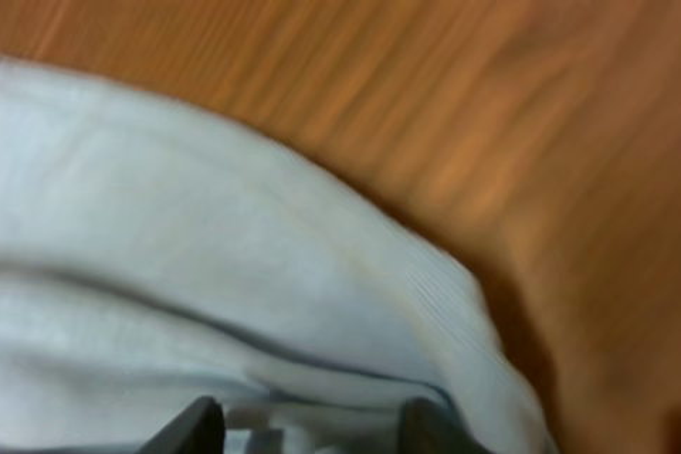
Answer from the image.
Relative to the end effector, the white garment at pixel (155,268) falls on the left.
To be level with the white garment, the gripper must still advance 0.04 meters.
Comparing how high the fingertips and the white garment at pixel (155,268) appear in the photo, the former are lower.
